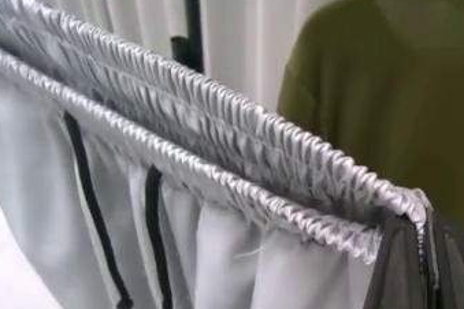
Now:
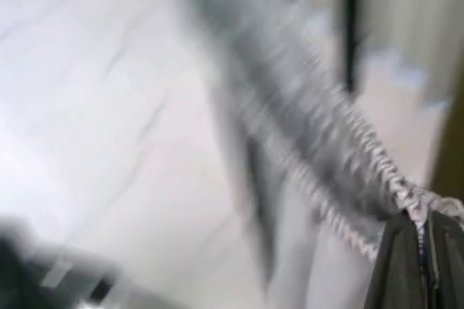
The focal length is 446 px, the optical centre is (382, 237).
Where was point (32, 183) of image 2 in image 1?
out of view
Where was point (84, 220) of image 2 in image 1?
out of view
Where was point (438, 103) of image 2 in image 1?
hidden
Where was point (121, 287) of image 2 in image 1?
out of view
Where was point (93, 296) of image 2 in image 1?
out of view
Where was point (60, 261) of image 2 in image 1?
out of view
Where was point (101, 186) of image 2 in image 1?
out of view
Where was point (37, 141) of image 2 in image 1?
out of view
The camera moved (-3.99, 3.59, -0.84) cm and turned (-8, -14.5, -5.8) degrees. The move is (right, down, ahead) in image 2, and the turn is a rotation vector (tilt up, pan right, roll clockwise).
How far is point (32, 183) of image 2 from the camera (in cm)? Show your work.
In image 1: out of view, so can't triangulate
Depth by eye ≈ 130.2 cm
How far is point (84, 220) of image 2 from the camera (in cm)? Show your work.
In image 1: out of view, so can't triangulate
Depth by eye ≈ 124.1 cm
